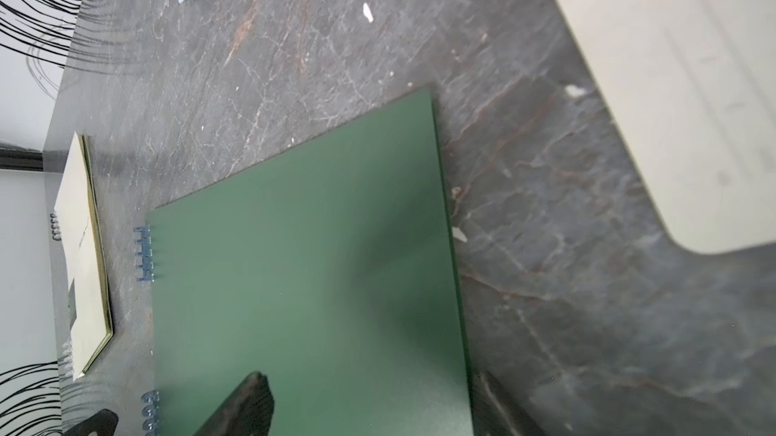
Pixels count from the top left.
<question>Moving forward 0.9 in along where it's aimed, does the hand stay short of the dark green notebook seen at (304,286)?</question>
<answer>Yes</answer>
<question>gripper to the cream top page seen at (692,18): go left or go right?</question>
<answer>Right!</answer>
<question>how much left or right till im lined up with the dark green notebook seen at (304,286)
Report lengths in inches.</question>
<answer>About 1.2 in left.</answer>
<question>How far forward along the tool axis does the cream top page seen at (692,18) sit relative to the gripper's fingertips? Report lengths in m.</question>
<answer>That'd be 0.016 m.</answer>
